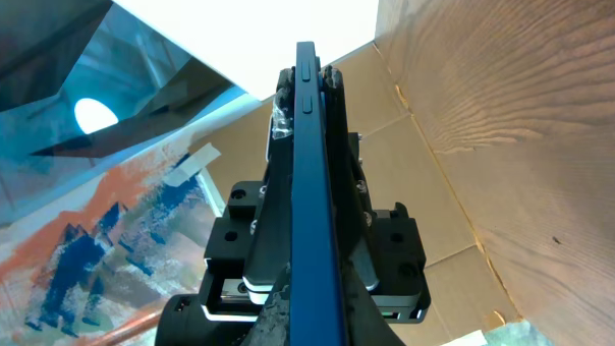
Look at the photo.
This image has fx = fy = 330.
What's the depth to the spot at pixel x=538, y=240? 20 in
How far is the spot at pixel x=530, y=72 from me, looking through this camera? 13 in
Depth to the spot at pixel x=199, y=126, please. 39 in
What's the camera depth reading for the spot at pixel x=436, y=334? 35 in
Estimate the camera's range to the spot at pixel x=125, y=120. 38 in
